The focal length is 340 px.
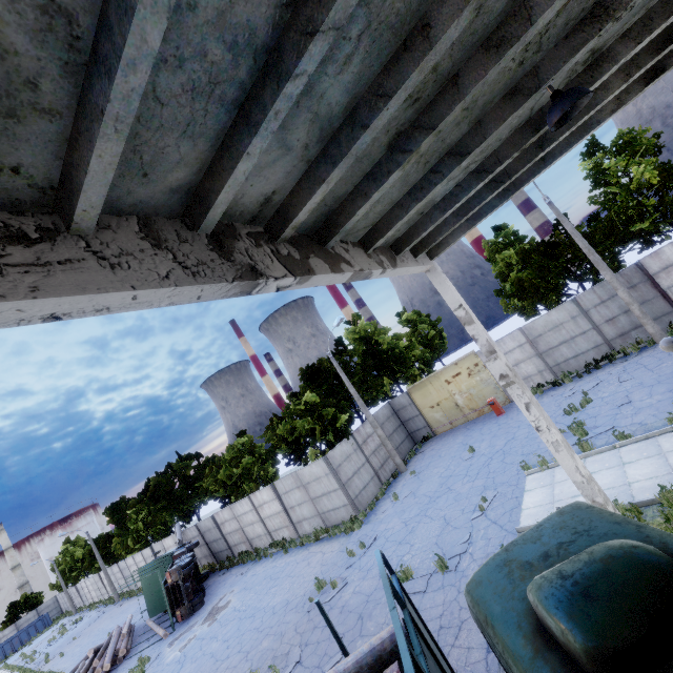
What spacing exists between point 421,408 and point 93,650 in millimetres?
25684

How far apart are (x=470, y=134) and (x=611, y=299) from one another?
17370 millimetres

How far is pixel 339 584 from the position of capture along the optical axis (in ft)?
43.1

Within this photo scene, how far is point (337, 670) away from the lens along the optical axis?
3.60 meters

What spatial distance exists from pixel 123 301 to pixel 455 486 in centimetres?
1575

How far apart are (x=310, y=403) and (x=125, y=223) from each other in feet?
66.3

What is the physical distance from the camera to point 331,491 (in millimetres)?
18984

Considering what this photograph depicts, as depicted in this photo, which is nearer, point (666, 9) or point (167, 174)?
point (167, 174)

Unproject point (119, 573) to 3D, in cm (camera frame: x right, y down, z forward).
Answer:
(-2666, 2911, 4131)

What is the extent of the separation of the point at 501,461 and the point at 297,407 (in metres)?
12.6

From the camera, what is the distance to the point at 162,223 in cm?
316

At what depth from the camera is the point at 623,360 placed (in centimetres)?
1664

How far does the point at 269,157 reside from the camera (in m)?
3.42

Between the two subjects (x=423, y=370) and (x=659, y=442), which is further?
(x=423, y=370)

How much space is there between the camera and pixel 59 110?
2.03 metres

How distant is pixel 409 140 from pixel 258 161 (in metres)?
1.94

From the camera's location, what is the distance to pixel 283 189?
395 cm

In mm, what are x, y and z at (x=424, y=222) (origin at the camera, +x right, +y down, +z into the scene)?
(1745, -2267, 6688)

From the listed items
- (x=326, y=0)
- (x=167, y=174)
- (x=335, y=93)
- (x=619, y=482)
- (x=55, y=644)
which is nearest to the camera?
(x=326, y=0)

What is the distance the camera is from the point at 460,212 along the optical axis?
7211mm

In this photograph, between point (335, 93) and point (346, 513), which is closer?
point (335, 93)

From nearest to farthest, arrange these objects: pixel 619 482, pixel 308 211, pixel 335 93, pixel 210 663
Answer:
pixel 335 93, pixel 308 211, pixel 619 482, pixel 210 663

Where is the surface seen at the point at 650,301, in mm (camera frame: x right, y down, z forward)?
(15377, -1726, 16484)
